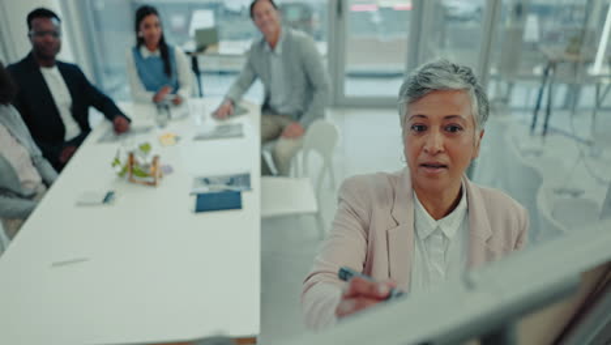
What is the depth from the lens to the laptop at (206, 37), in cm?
460.2
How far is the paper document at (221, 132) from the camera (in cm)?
277.1
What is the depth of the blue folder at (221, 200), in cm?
198.8
